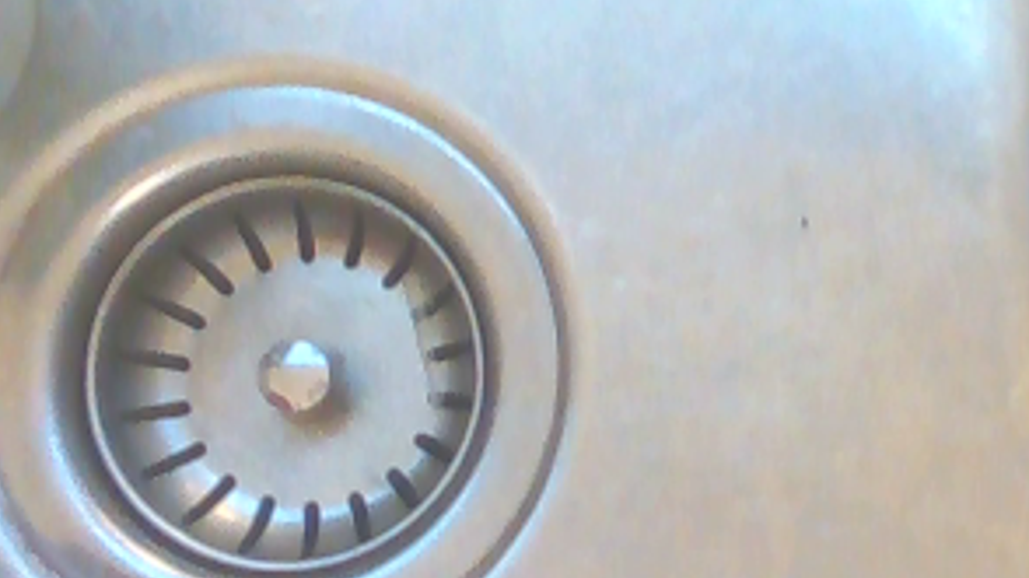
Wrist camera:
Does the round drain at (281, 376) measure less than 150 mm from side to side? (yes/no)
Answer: yes
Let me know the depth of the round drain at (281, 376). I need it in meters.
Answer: 0.407
